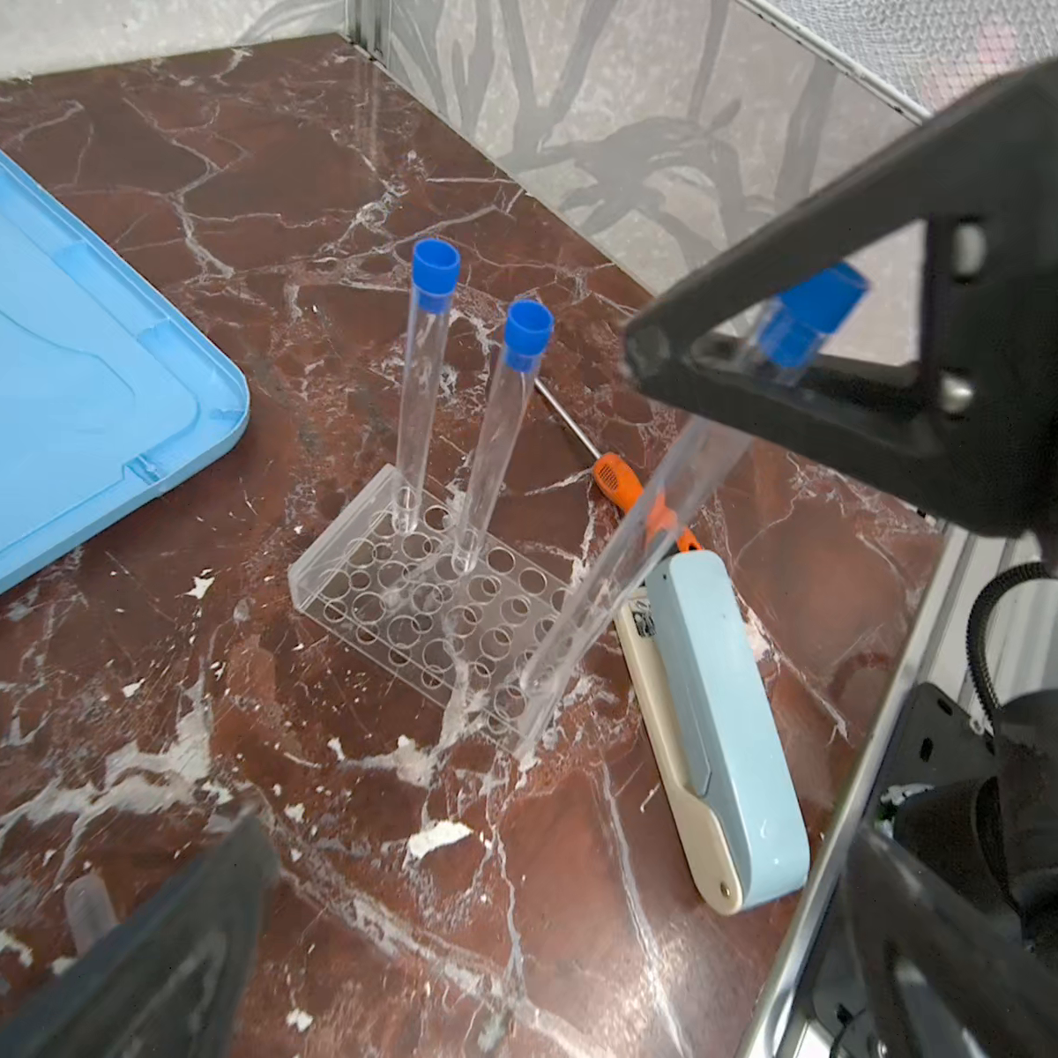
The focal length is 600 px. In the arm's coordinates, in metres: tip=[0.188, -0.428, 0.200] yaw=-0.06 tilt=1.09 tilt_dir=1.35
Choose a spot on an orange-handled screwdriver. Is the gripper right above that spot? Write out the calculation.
Orange-handled screwdriver: pixel (617, 482)
Where the gripper would land: (413, 931)
Offset right in the image ≈ 0.097 m
Offset up in the image ≈ 0.221 m
Image right, in the arm's axes = (cos(yaw), sin(yaw)) = (cos(-0.06), sin(-0.06)) = (0.998, -0.060)
Image up, in the arm's axes = (-sin(yaw), cos(yaw)) = (0.060, 0.998)
Move = offset right × image right + offset up × image up = 0.097 × (0.998, -0.060) + 0.221 × (0.060, 0.998) = (0.110, 0.215) m
Goal = tip + move = (0.188, -0.428) + (0.110, 0.215) = (0.298, -0.213) m
Length of the move = √(0.110² + 0.215²) = 0.242 m
Lined up (within 0.02 m)? 0.242 ≥ 0.02, so no
